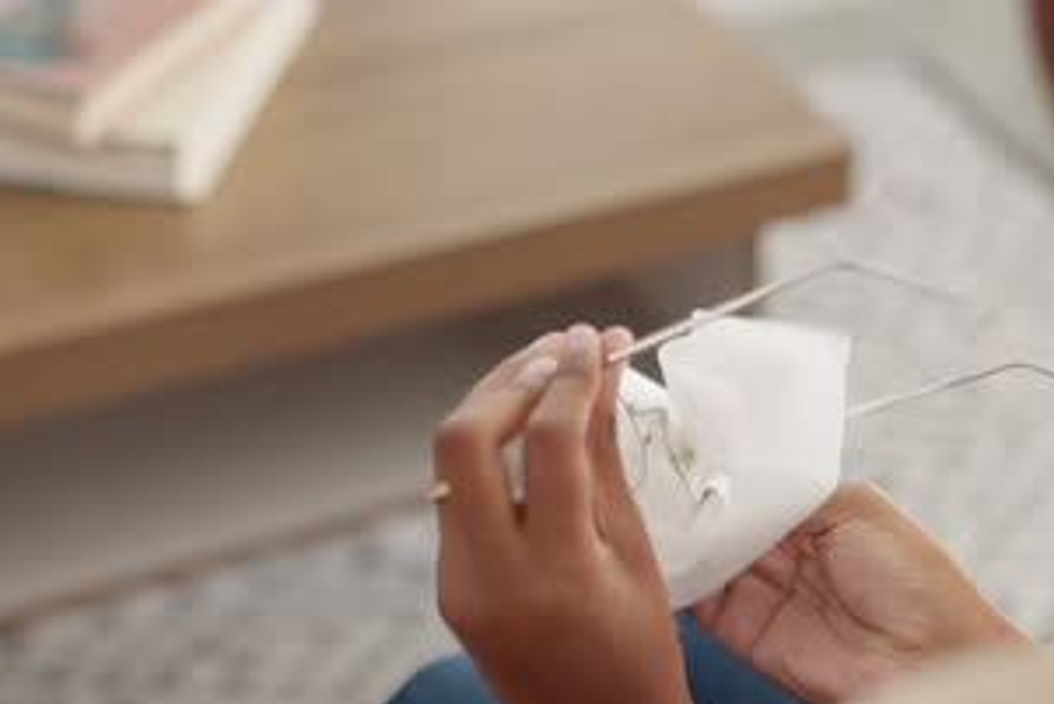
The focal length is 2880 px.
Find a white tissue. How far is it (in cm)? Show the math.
Location: (733, 446)
Edges: (670, 600), (789, 327)
Apparent size = √((789 - 670)² + (600 - 327)²) = 298 px
True size ≈ 9.0 cm
Distance from the camera = focal length · true size / apparent size = 2880 · 9.0 / 298 = 87.0 cm
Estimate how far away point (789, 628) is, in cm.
90.1
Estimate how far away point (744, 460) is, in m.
0.863
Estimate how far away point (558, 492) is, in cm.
76.1
